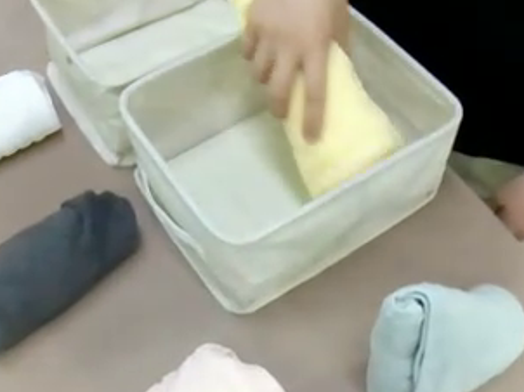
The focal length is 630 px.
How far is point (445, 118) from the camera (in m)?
0.589
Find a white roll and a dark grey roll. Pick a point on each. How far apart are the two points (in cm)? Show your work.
White roll: pixel (9, 115), depth ≈ 67.1 cm
Dark grey roll: pixel (51, 262), depth ≈ 58.4 cm
Gap across the image ≈ 19.0 cm
Depth gap = 67.1 − 58.4 = 8.7 cm
Total distance = √(gap across the image² + depth gap²) = √(19.0² + 8.7²) = 20.9 cm
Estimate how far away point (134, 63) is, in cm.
77.8
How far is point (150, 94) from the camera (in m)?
0.615
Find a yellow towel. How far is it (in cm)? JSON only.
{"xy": [360, 136], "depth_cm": 59.0}
